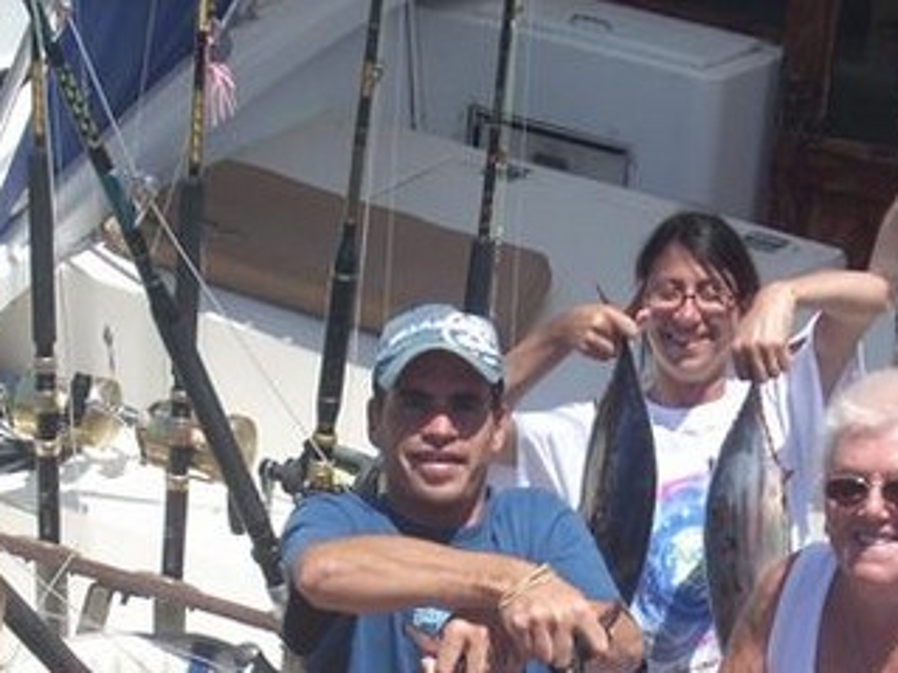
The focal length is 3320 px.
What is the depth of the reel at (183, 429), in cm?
528.1
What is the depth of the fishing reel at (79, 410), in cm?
533.1
